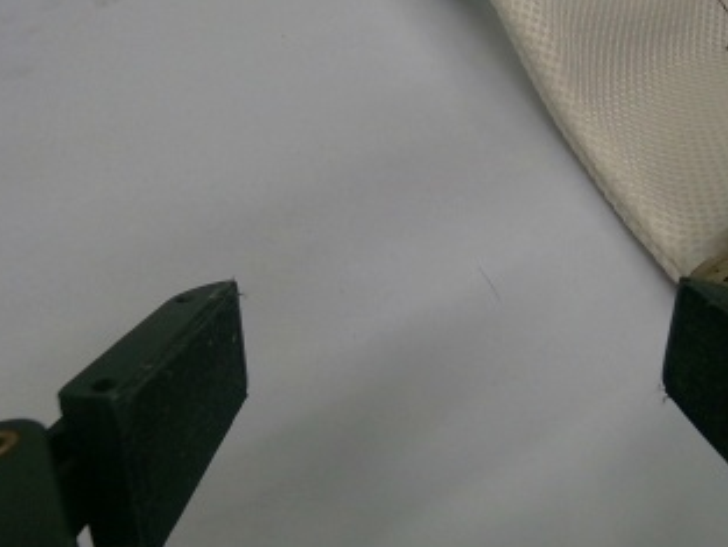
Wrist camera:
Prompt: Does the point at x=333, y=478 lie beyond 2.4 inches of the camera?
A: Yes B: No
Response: A

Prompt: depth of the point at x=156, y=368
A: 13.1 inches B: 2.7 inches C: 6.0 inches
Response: B

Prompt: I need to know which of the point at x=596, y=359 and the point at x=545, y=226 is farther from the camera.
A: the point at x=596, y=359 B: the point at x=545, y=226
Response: B

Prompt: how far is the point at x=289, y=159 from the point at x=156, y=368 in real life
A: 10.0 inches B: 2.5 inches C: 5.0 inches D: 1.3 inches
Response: C

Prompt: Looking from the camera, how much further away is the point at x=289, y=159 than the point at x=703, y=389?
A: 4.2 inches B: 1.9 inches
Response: A

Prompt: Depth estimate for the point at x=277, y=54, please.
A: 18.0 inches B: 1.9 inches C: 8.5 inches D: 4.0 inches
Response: C

